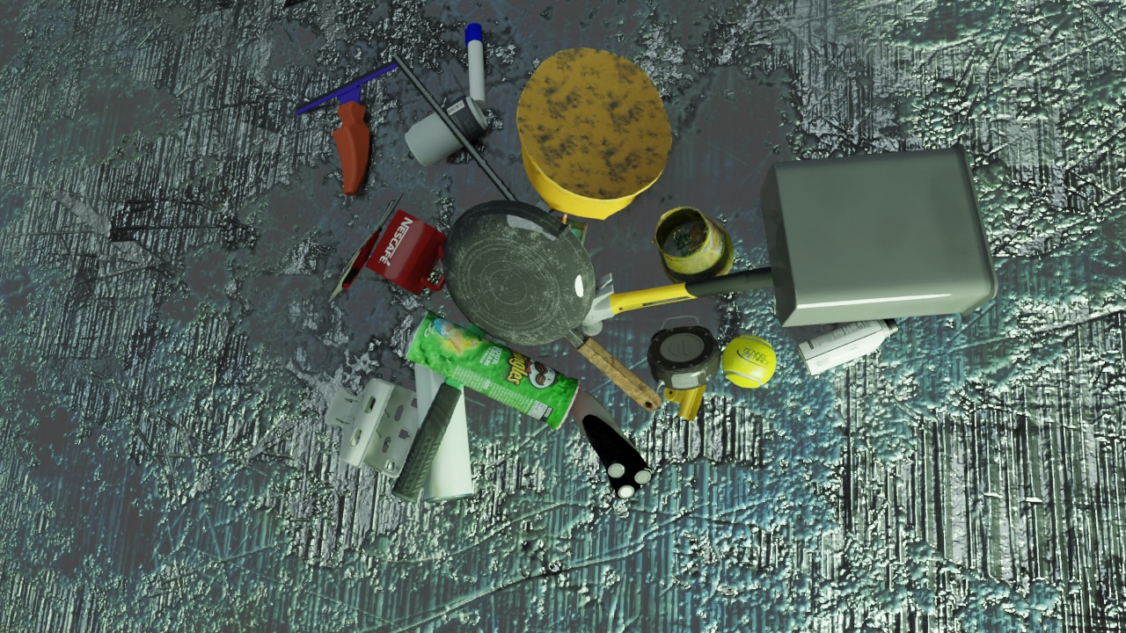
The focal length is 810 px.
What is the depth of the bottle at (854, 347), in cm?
98.2
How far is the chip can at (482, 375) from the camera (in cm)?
104.3
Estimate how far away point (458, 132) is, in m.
1.161
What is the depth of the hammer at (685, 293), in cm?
102.8
